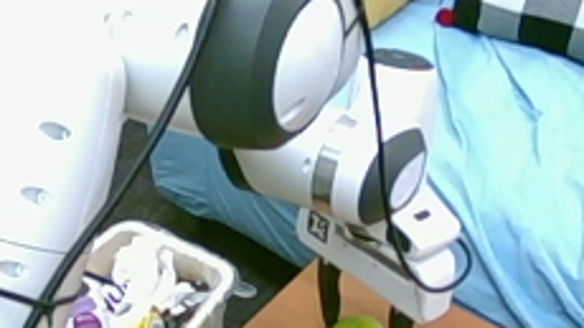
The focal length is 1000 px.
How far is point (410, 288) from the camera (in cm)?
100.8
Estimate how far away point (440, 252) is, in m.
0.99
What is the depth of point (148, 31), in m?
0.49
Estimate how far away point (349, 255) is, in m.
1.07
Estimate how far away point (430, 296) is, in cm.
98.9
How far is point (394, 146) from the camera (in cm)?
86.8
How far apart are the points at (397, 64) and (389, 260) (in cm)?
20.9
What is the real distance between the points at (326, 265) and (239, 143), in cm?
60.8
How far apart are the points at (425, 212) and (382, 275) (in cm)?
8.7
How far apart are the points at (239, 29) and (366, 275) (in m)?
0.60
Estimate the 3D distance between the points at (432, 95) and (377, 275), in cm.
20.4
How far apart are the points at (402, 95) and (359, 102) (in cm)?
4.0
